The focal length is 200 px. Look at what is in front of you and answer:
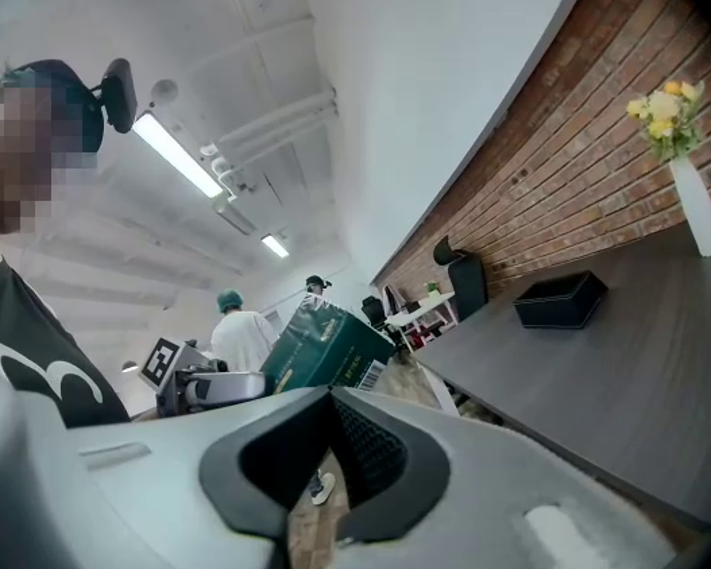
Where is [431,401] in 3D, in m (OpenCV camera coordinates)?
(0.694, 1.035, 1.644)

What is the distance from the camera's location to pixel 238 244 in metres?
3.658

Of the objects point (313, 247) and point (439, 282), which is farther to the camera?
point (313, 247)

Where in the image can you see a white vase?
(698, 206)

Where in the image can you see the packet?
[323,344]

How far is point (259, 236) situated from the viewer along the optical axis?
3120 millimetres

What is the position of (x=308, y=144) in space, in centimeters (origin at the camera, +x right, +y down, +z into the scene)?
(-55.4, -175.1, 223.2)

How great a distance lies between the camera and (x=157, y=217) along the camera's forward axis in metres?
1.916

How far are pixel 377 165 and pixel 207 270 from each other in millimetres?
4085

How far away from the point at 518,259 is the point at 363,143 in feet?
4.925

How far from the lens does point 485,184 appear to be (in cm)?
93.7

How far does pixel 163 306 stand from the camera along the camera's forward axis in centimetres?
330.4

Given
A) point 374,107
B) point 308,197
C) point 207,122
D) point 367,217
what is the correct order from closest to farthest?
1. point 374,107
2. point 207,122
3. point 367,217
4. point 308,197

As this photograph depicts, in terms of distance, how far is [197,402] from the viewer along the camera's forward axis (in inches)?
5.56

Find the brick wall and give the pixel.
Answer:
(599, 154)

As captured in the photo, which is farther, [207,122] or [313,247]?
[313,247]

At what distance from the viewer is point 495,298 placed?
960mm

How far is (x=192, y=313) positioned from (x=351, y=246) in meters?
3.949

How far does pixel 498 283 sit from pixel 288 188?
2883 mm

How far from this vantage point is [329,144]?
2322 millimetres

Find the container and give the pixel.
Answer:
[561,302]
